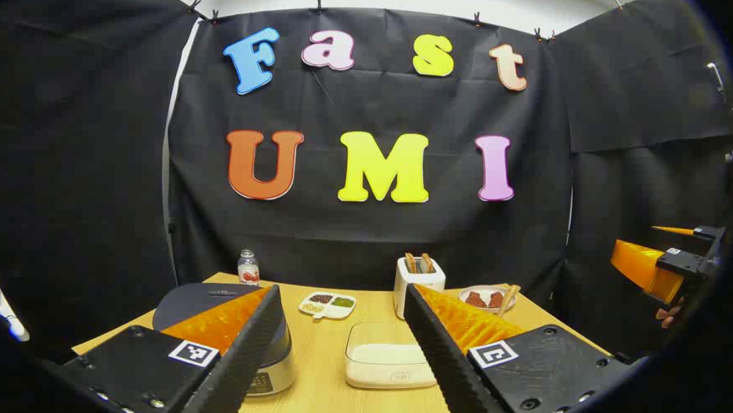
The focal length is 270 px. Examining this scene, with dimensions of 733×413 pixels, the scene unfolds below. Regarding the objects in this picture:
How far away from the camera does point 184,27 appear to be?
718 mm

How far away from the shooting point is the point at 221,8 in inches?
33.20

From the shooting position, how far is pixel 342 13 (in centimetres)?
87.9

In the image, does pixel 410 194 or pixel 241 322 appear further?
pixel 410 194

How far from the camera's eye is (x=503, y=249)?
3.101ft

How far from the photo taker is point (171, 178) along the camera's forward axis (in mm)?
896

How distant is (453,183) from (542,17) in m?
1.307

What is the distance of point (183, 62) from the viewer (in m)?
0.835

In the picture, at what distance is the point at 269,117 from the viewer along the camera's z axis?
36.55 inches

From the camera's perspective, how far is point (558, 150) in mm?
865

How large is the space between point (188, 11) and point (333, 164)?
111.4cm

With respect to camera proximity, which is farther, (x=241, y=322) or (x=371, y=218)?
(x=371, y=218)

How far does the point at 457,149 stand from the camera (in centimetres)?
97.0

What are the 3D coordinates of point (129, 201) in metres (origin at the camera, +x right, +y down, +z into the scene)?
(-0.907, 0.020, 0.725)

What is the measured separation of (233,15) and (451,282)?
1691mm

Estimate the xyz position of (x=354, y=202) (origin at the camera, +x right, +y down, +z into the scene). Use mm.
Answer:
(-43, -17, 980)

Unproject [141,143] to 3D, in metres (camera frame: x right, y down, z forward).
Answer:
(-0.880, -0.241, 0.736)

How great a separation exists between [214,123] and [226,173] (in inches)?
9.68

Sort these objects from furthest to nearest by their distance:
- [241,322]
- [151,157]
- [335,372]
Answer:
[151,157] → [335,372] → [241,322]

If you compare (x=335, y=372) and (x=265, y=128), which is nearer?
(x=335, y=372)

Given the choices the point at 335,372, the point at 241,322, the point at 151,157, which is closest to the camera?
the point at 241,322

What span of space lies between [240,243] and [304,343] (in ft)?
1.890

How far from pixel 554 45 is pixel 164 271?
86.12 inches
